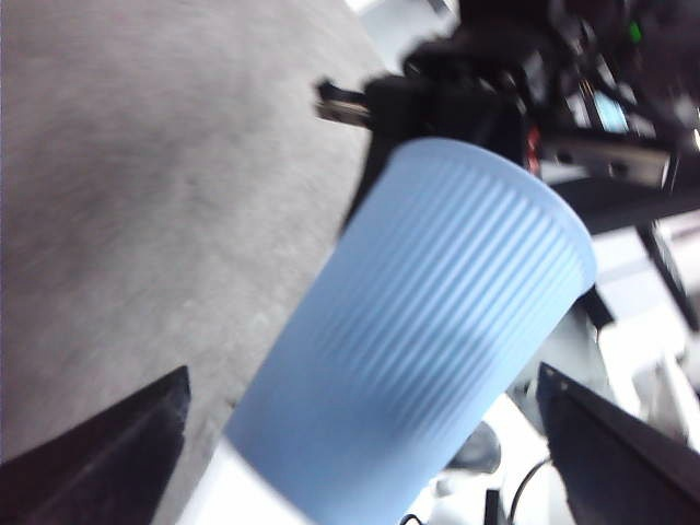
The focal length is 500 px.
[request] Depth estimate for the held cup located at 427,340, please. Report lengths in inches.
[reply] 4.9 in.
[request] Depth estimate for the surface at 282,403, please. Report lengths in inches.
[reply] 5.1 in.
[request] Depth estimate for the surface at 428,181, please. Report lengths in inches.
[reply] 5.3 in.
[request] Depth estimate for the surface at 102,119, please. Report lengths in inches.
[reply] 12.9 in.
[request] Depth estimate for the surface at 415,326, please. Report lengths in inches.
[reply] 4.9 in.
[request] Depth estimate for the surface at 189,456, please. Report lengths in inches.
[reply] 11.2 in.
